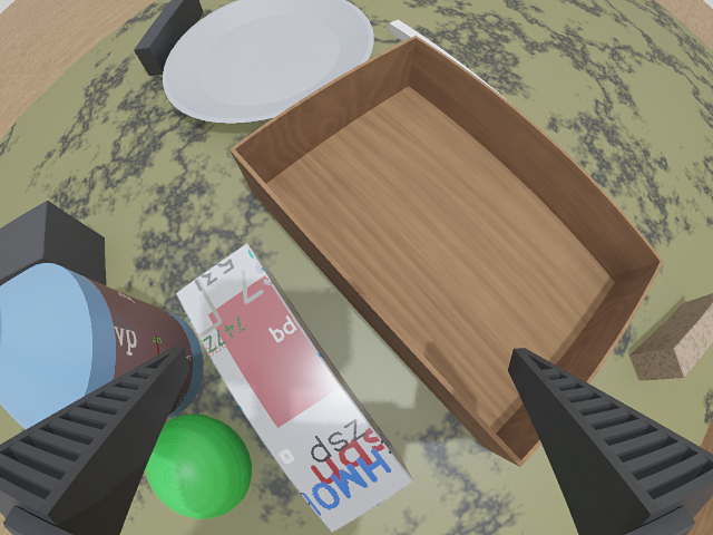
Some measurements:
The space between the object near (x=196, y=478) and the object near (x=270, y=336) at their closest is 1.9 cm.
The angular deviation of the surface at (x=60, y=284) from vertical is 37 deg.
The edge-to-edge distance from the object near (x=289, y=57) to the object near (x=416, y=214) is 1.7 cm.
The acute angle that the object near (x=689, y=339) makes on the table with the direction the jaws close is 25 deg.
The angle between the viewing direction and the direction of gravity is 17 deg.
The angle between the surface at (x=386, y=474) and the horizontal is 0 deg.
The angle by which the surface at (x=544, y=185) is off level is 90 deg.
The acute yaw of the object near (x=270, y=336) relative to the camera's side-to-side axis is 55 deg.
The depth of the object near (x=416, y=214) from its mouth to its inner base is 4.9 cm.
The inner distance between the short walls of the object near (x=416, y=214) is 21.1 cm.
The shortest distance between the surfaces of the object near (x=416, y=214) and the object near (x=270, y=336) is 2.3 cm.
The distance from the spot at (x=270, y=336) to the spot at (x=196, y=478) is 7.5 cm.
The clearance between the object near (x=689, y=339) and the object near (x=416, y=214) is 4.1 cm.
